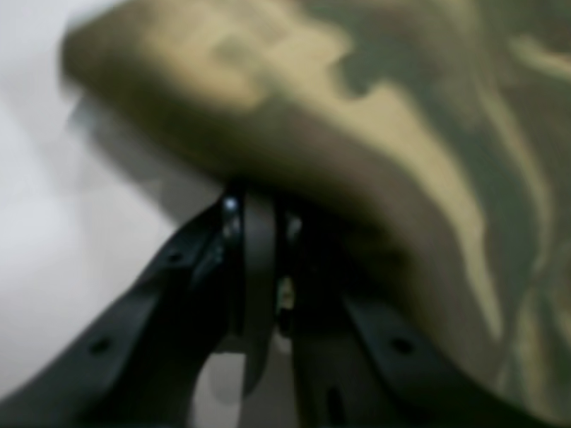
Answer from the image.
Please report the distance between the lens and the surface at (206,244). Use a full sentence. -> The scene depth at the surface at (206,244) is 8.9 cm.
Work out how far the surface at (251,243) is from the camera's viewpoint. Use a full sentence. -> The distance between the lens and the surface at (251,243) is 9.1 cm.
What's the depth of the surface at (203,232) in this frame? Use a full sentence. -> Measured from the camera, the surface at (203,232) is 9.2 cm away.
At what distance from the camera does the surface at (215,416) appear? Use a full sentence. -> Seen from the camera, the surface at (215,416) lies at a depth of 11.1 cm.
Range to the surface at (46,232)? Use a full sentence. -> The camera is separated from the surface at (46,232) by 10.2 cm.
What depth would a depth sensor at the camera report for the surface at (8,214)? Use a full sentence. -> The depth of the surface at (8,214) is 10.1 cm.
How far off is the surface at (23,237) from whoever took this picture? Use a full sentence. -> The z-distance from the camera to the surface at (23,237) is 10.1 cm.
